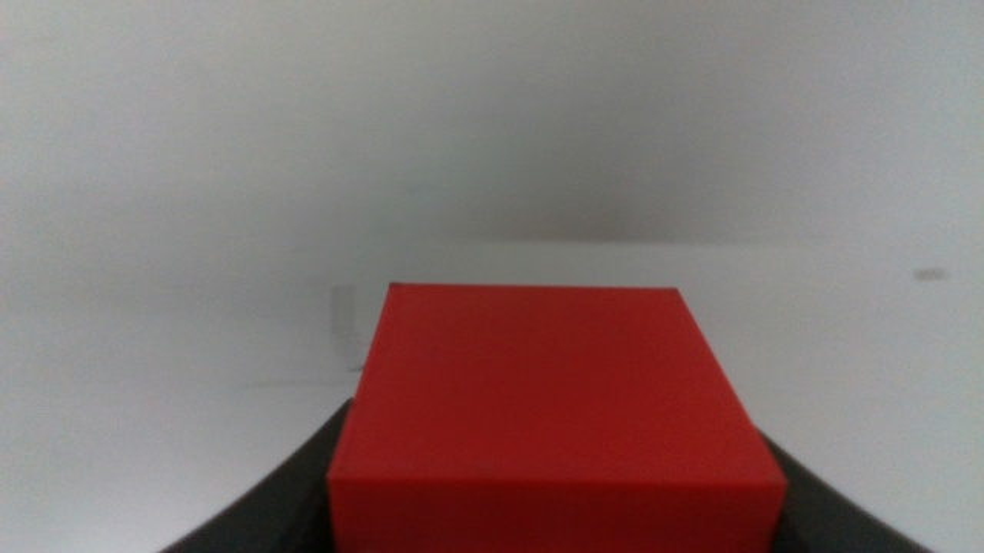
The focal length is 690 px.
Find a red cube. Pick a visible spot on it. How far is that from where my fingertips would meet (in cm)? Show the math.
Where the fingertips would meet: at (530, 460), depth: about 11.9 cm
Red cube: at (548, 435), depth: about 8.5 cm
Forward = object depth - fingertip depth = 8.5 - 11.9 = -3.4 cm
Right of the fingertips: about 0.0 cm
Down from the fingertips: about -1.2 cm
Straight-line distance = sqrt(forward^2 + right^2 + down^2) = sqrt((-3.4)^2 + 0.0^2 + (-1.2)^2) = 3.6 cm
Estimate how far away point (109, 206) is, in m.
0.173
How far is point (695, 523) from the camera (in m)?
0.083
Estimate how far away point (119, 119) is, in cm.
16.7
